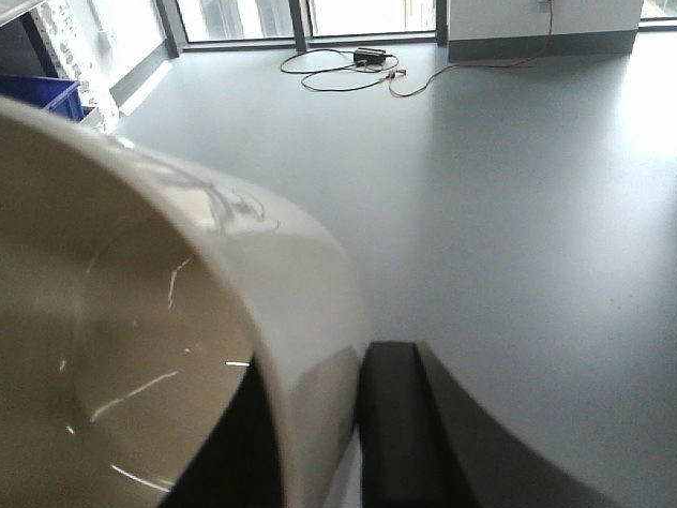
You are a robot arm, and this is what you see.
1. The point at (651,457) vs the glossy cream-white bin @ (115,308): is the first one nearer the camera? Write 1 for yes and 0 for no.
0
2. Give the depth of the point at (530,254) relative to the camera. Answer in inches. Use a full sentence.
The z-distance from the camera to the point at (530,254) is 61.3 in.
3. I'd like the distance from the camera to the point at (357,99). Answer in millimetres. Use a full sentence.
The camera is separated from the point at (357,99) by 2465 mm.
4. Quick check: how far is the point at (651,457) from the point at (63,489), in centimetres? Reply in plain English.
Straight-line distance, the point at (651,457) to the point at (63,489): 122.2 cm.
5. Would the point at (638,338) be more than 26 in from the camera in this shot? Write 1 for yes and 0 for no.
1
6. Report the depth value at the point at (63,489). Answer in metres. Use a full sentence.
Looking through the camera, the point at (63,489) is about 0.151 m away.
